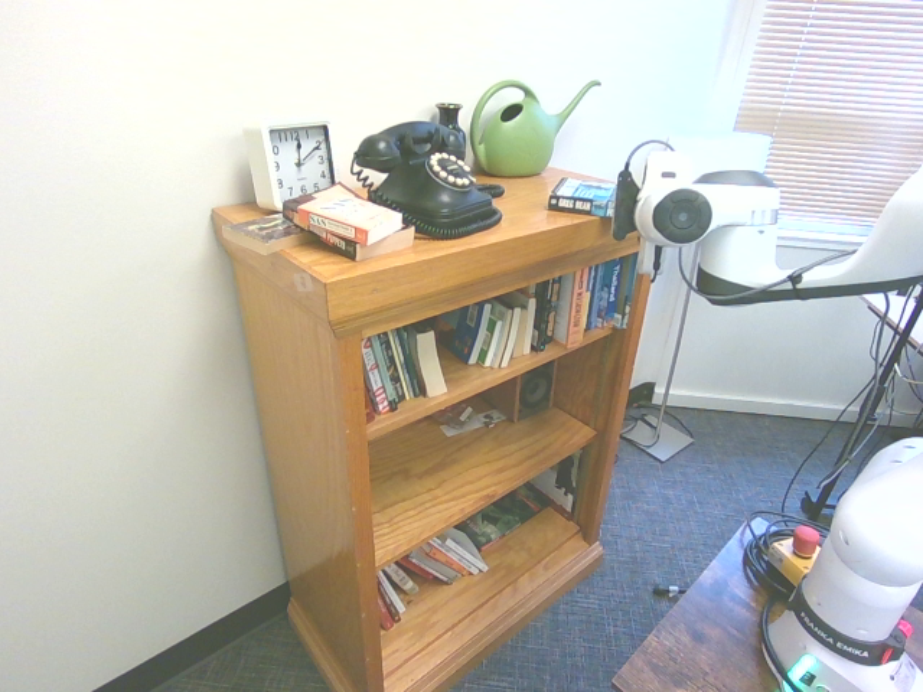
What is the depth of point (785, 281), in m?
0.712
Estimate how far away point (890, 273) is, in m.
0.615
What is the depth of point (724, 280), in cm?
76.0
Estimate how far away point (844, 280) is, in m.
0.655
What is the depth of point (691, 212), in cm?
71.2
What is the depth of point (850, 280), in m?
0.650
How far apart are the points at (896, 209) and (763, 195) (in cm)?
15.7
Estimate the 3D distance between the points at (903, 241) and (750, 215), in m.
0.173
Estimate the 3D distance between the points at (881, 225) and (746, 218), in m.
0.151
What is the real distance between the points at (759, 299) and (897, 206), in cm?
18.5
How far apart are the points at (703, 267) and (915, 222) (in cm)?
24.5
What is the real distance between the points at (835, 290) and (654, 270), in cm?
26.8
